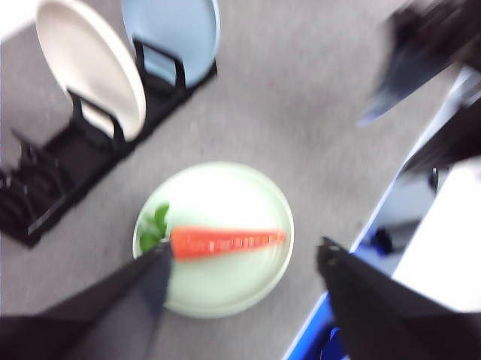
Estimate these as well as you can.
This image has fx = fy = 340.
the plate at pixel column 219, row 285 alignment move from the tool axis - 3 cm left; 19 cm down.
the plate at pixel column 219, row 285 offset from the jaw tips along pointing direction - 23 cm.
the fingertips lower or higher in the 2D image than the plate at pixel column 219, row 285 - Higher.
